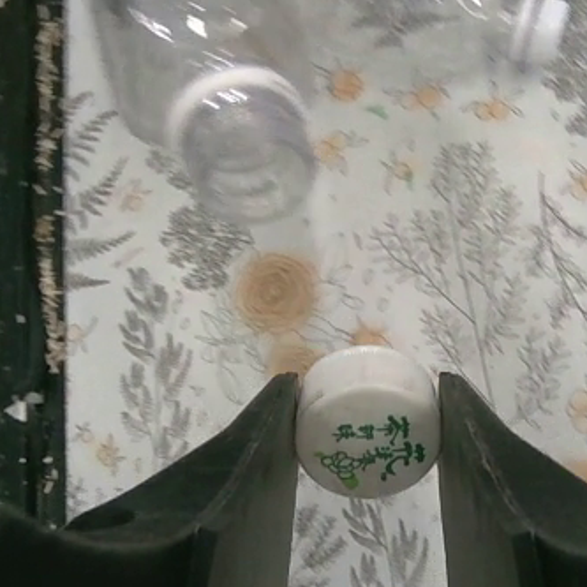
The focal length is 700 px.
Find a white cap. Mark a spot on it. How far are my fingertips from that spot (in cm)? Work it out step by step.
Where the fingertips would meet: at (371, 389), depth: about 14.9 cm
White cap: at (367, 423), depth: about 13.3 cm
Ahead = object depth - fingertip depth = 13.3 - 14.9 = -1.6 cm
Right of the fingertips: about -0.1 cm
Down from the fingertips: about 0.5 cm
Straight-line distance = sqrt(ahead^2 + right^2 + down^2) = sqrt((-1.6)^2 + (-0.1)^2 + 0.5^2) = 1.7 cm
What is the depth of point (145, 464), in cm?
32.7
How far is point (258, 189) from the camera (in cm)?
14.8
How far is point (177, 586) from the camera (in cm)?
4.8
